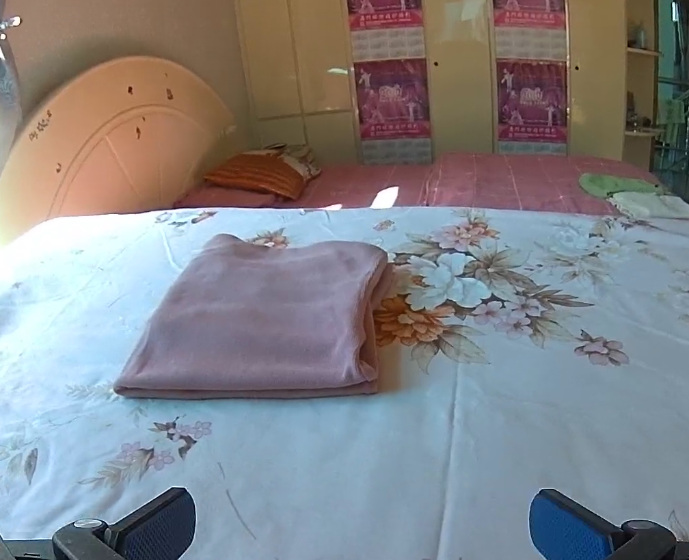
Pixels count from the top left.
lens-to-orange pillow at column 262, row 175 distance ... 6.7 ft
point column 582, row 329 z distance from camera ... 1.5 ft
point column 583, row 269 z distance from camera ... 1.9 ft
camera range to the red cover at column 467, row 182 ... 5.9 ft
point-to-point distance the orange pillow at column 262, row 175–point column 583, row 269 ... 5.4 ft
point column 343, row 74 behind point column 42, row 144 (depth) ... 4.7 ft
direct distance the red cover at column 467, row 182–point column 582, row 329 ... 4.6 ft
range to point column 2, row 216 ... 3.5 ft
